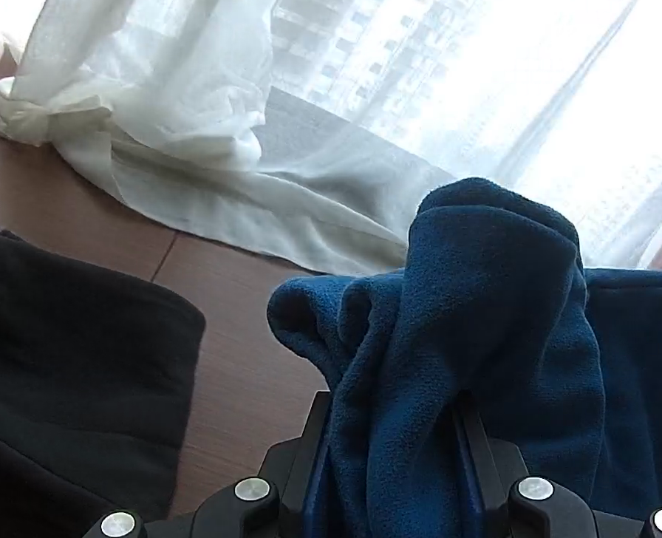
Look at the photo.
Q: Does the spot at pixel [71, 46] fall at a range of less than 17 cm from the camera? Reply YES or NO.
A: NO
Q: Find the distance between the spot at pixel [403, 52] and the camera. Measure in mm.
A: 441 mm
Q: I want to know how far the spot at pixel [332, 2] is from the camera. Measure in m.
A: 0.40 m
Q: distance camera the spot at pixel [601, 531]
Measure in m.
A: 0.06 m
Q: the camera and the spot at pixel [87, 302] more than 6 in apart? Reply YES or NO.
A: YES
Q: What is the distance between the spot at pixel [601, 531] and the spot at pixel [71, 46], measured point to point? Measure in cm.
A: 48 cm
